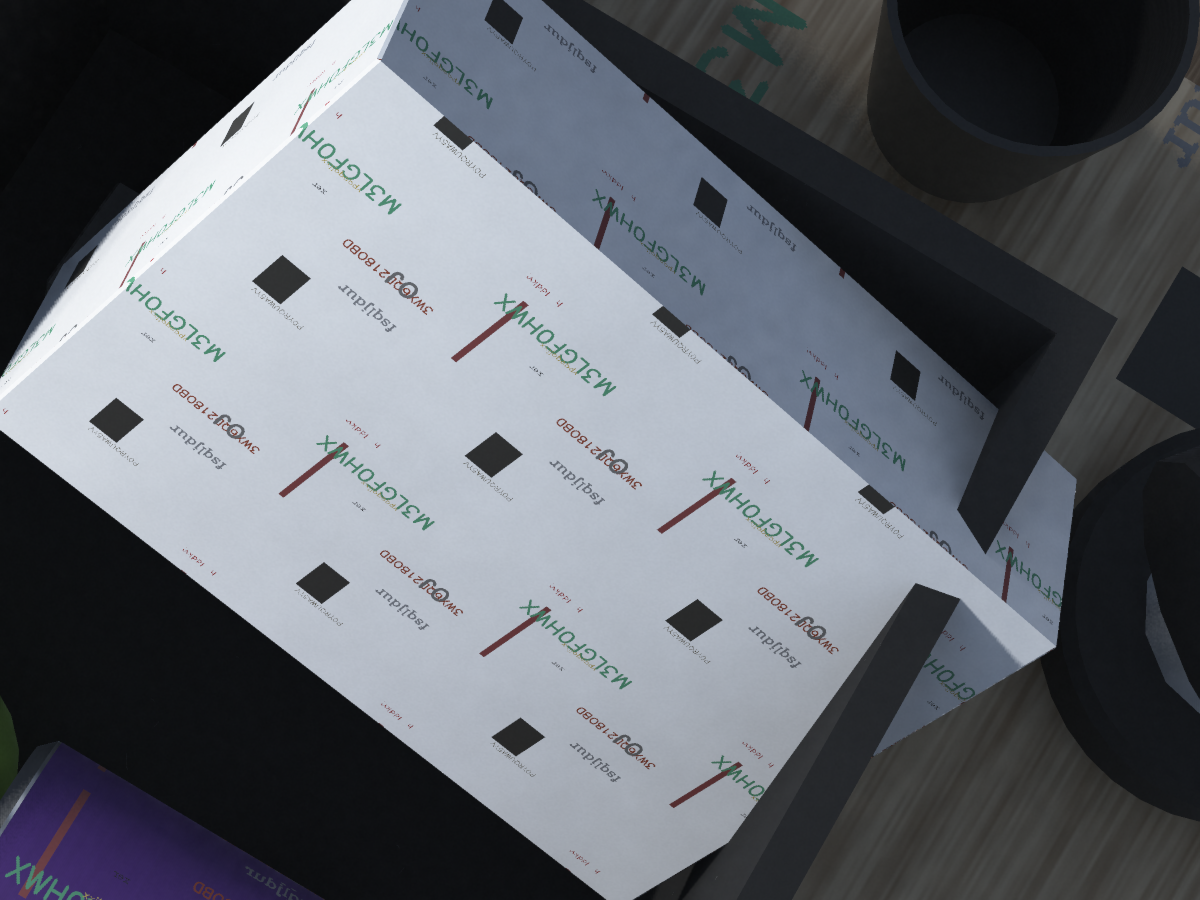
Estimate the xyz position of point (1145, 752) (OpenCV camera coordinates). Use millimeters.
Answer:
(162, 90, 924)

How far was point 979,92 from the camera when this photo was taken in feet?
3.248

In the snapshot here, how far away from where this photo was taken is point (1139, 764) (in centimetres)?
92.5

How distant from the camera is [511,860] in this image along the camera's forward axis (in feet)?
3.053

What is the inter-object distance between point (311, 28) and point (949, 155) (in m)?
0.197

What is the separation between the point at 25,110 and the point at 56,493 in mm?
114

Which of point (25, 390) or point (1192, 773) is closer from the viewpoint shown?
point (25, 390)

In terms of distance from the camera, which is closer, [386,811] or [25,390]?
[25,390]

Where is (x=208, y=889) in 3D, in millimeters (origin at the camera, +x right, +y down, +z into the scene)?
(-101, 113, 805)

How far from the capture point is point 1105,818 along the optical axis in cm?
95.5

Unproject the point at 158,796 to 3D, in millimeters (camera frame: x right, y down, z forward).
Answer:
(-131, 102, 923)

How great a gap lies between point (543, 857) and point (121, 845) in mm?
169

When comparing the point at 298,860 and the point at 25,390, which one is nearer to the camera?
the point at 25,390

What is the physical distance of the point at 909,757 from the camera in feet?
3.124

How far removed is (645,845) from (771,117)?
19.5 cm

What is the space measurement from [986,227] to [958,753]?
167mm

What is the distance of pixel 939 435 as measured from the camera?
2.469 ft

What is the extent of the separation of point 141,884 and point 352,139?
0.221 metres

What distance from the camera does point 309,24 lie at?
851mm

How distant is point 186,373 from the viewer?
29.11 inches

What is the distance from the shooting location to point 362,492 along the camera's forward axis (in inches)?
29.64
